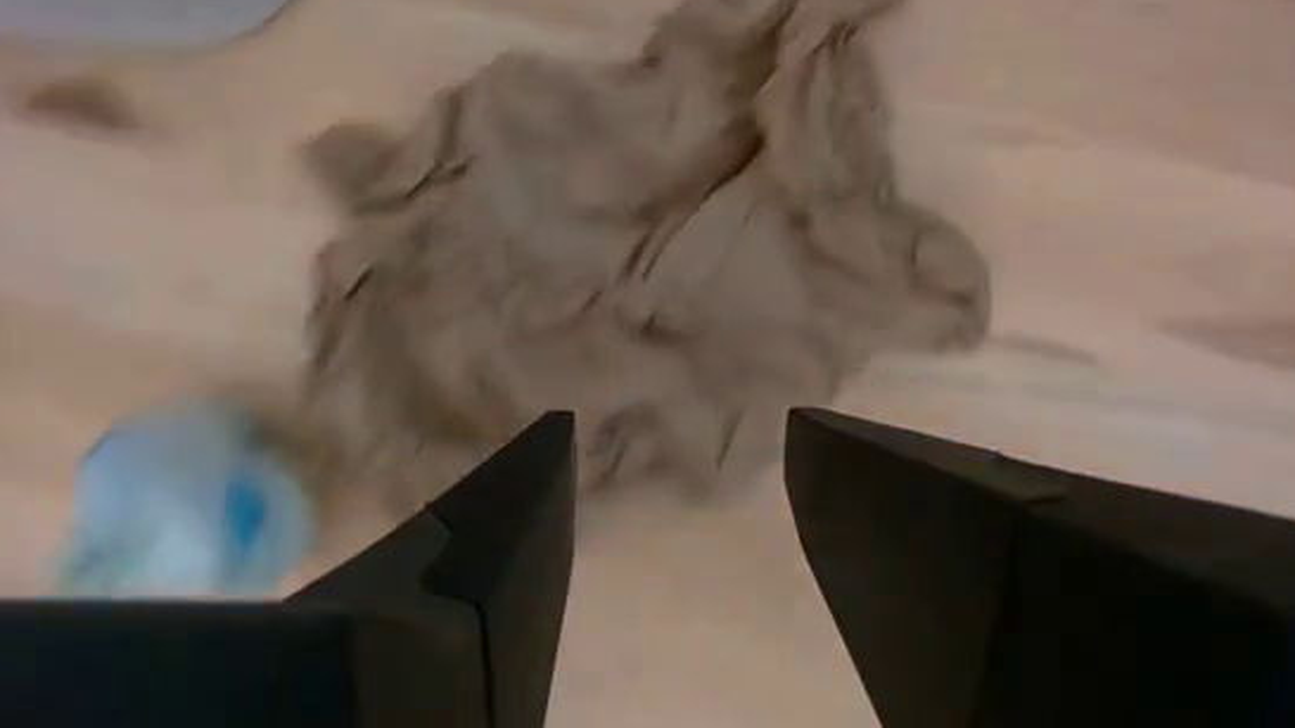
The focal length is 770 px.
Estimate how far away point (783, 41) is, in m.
0.160
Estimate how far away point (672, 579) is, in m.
0.170
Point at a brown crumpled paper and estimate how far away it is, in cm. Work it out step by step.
Position in the image: (653, 231)
Edge pixels: (299, 405), (890, 153)
Span in pixels = sqrt((890 - 299)^2 + (405 - 153)^2) = 642 px
Actual span ≈ 14.1 cm
Distance from the camera = focal length * actual span / span in pixels = 770 * 14.1 / 642 = 16.9 cm
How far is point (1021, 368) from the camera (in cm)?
16.1
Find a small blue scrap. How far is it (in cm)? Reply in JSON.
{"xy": [190, 496], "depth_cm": 15.1}
